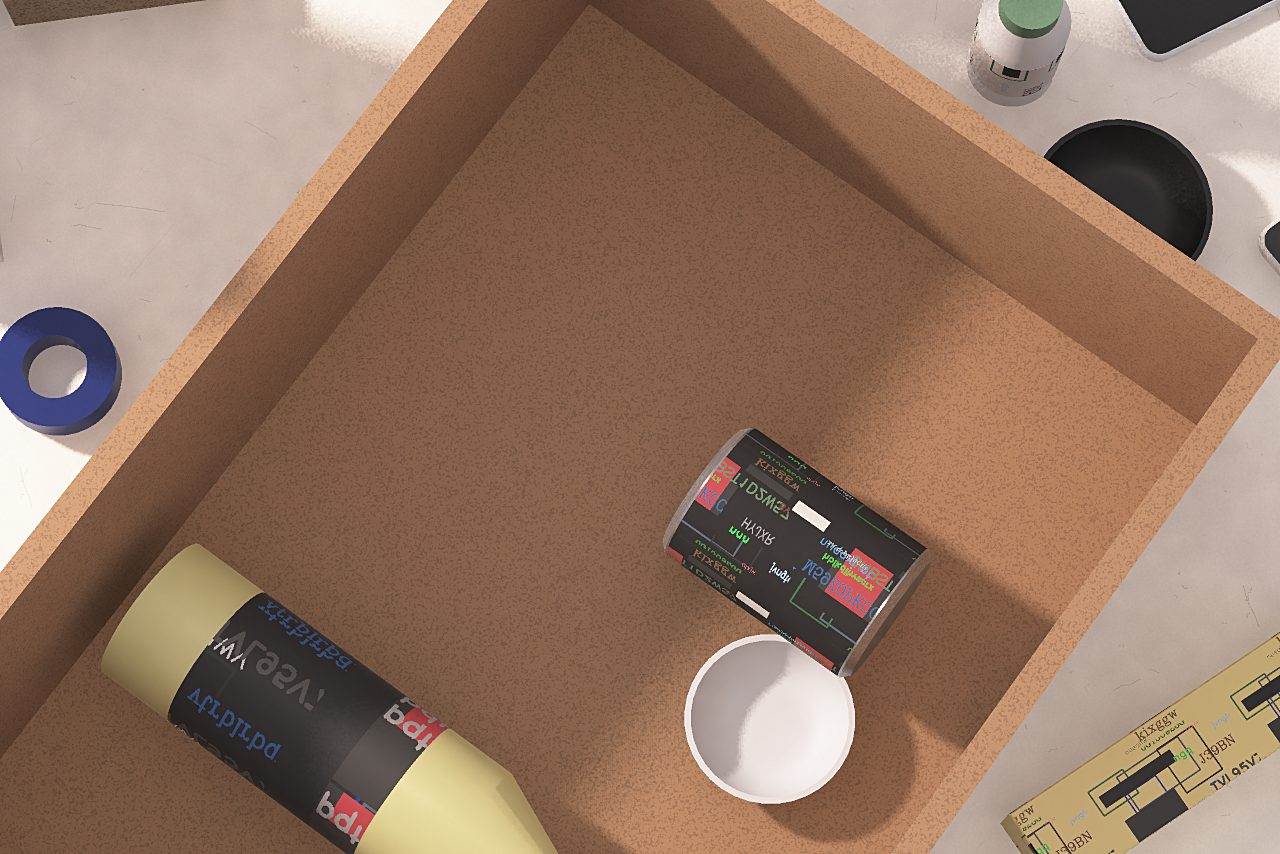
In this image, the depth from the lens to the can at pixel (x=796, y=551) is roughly 1.59m.
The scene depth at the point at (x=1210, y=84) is 1.73m.
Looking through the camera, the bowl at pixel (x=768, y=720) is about 1.64m away.
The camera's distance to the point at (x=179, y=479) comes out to 1.61m.
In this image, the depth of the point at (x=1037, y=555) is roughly 1.67m.
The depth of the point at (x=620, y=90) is 1.72m.
